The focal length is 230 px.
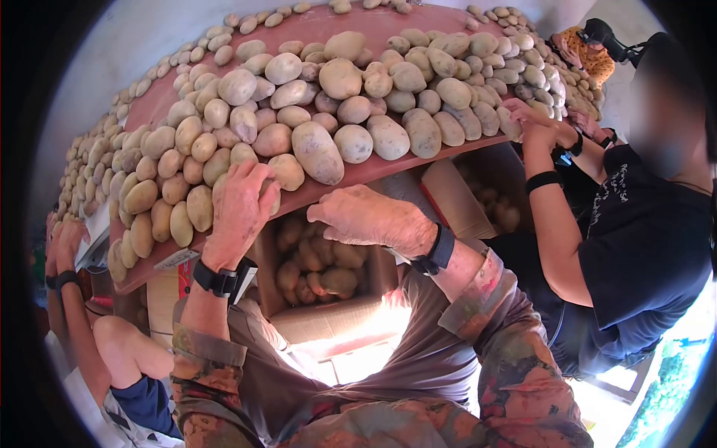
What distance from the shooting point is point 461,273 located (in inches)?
9.76

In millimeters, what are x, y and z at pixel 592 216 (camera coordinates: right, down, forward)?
(416, -28, 299)

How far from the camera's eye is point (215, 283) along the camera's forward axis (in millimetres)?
206

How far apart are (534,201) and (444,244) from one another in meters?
0.21

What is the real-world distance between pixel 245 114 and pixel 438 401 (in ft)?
1.67

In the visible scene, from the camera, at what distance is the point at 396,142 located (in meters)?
0.34

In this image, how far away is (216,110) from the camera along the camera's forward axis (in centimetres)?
25.1

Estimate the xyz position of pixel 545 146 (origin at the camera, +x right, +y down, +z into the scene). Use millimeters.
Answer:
(292, -148, 303)

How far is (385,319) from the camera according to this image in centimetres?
68.1

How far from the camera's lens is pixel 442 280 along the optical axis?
0.26 metres

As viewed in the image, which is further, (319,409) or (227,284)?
(319,409)

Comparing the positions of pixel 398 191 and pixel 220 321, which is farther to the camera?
pixel 398 191

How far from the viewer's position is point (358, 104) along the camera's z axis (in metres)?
0.32

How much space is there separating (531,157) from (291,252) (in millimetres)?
616

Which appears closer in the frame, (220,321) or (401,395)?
(220,321)

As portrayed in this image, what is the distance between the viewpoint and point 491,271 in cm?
25.1

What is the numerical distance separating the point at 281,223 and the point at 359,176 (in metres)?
0.31

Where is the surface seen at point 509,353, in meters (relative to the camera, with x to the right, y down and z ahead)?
(0.148, 0.138, 0.202)

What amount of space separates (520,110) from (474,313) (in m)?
0.44

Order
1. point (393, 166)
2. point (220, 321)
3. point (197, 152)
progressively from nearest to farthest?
point (220, 321), point (197, 152), point (393, 166)

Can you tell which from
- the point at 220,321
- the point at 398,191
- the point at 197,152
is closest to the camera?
the point at 220,321

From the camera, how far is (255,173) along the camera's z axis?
25.0 centimetres

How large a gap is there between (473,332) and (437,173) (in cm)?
48.9
